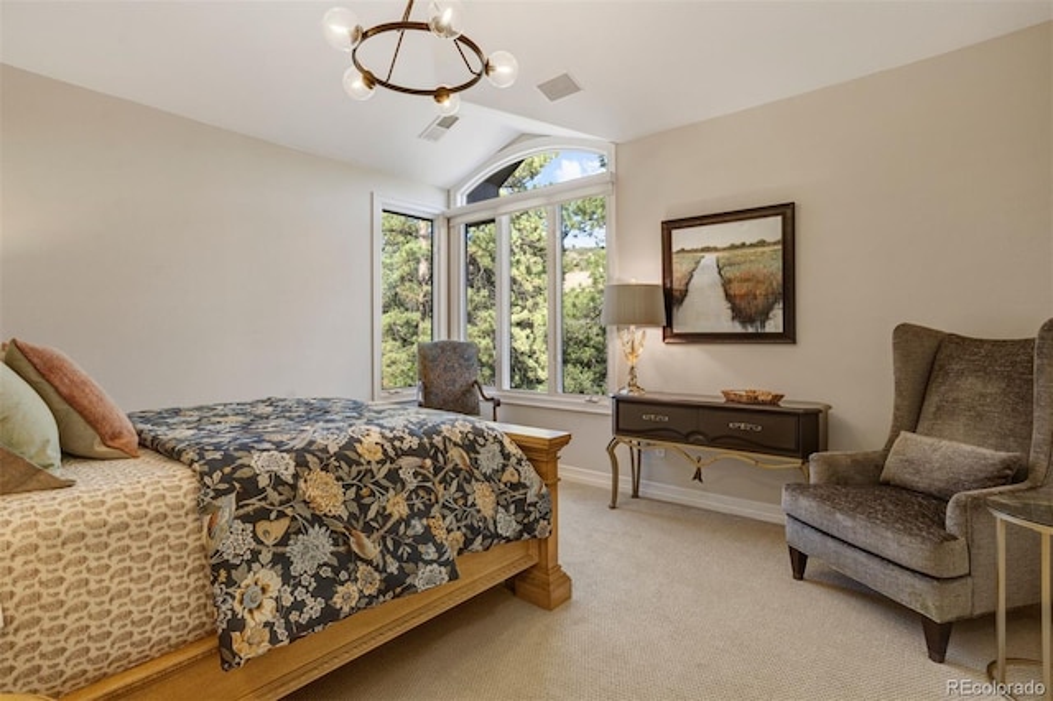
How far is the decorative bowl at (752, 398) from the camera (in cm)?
311.9
